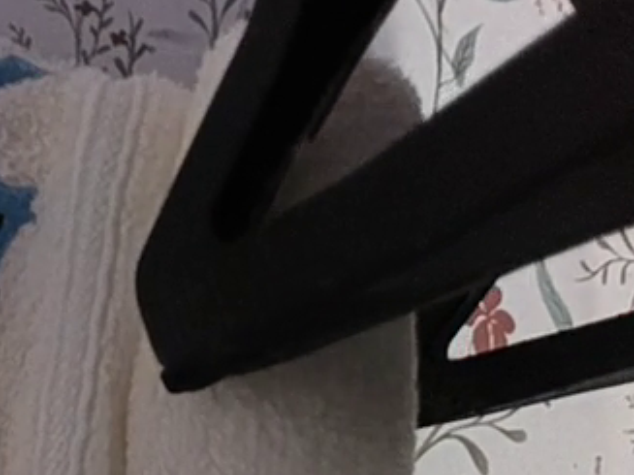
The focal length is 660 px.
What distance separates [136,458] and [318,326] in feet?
0.140

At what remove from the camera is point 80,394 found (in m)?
0.090

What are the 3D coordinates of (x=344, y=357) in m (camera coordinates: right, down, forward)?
(0.003, 0.015, 0.079)

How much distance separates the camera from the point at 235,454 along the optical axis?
0.249ft

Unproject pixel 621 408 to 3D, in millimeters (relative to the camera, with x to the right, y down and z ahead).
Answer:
(91, 48, 178)

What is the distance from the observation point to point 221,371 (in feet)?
0.227

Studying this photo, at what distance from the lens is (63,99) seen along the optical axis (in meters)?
0.106

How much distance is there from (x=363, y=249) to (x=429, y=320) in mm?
64

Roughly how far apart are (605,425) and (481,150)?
15.5 cm

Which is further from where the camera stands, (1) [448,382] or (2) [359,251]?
(1) [448,382]

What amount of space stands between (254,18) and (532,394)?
7.2 cm

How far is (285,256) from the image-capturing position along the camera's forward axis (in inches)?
2.40

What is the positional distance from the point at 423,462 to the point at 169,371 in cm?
8.2

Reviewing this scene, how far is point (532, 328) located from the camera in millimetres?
165

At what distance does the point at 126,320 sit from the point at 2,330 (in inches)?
0.76

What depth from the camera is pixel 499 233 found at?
4.8cm

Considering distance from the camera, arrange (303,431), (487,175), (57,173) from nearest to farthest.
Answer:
(487,175) → (303,431) → (57,173)

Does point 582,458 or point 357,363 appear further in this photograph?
point 582,458

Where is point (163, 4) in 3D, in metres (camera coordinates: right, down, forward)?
(-0.033, -0.051, 0.136)

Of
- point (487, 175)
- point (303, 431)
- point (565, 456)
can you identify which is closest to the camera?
point (487, 175)

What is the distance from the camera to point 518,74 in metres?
0.045

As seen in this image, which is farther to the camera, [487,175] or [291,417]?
[291,417]

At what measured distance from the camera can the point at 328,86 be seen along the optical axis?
0.073 metres
